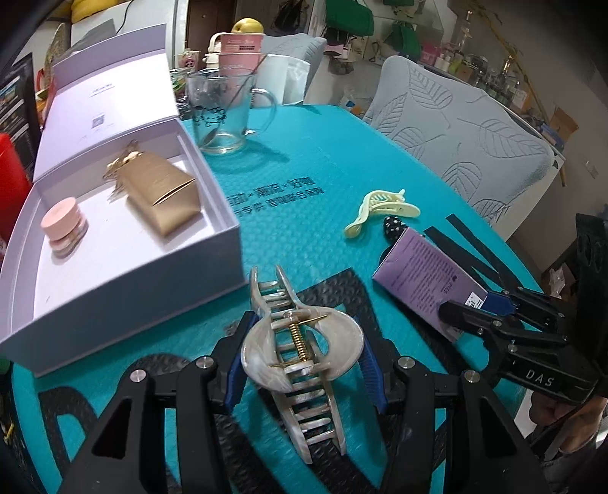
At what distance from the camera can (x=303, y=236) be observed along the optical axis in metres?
0.201

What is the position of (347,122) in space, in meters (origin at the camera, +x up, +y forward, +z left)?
(0.261, 0.390, -0.088)

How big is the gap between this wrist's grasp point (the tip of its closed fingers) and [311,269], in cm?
5.8

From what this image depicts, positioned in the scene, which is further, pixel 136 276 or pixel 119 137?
pixel 119 137

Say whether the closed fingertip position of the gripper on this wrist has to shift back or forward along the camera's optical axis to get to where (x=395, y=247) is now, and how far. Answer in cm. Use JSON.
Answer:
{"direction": "forward", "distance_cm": 3.7}

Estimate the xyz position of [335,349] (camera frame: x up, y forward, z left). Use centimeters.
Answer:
(-3.9, 9.2, -1.4)

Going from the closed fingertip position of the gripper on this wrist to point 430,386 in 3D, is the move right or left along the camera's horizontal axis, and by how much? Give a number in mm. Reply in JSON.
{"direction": "right", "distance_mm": 44}

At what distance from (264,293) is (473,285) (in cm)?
15.7

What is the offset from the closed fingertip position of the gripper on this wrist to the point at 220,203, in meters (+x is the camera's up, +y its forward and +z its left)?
(0.069, 0.008, 0.051)

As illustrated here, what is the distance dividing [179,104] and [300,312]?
0.569m

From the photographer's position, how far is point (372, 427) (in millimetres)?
114

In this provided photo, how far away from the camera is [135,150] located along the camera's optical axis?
189 millimetres

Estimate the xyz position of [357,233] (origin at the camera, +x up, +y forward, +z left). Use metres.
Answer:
(0.022, 0.210, -0.050)

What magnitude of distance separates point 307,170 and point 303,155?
0.119 ft

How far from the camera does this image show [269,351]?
0.089 metres

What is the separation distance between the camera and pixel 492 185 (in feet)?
0.965

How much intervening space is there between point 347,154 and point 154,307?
12.01 inches

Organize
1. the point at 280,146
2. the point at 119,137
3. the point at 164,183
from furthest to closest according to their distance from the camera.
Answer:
the point at 280,146 → the point at 119,137 → the point at 164,183

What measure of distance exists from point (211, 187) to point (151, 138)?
0.166m

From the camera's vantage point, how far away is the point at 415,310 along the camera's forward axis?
0.529 feet

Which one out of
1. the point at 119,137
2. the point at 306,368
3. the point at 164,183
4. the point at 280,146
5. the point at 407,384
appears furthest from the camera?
the point at 280,146

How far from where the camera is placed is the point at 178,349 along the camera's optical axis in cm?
12.7

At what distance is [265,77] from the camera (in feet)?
1.139

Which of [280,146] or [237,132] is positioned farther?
[280,146]

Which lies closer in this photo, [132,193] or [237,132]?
[132,193]

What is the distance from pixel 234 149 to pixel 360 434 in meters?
0.327

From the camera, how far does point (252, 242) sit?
0.620ft
